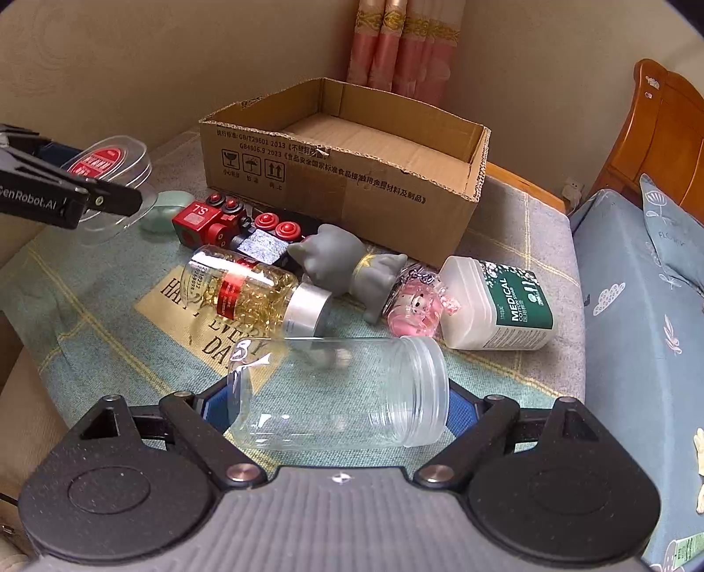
The distance between the lens and pixel column 471, row 123 is 14.6 in.
The z-distance from the camera to pixel column 522, row 280 is 8.7 in.
Measured point to point, pixel column 471, row 175 and pixel column 276, row 485 are 14.3 in apart.
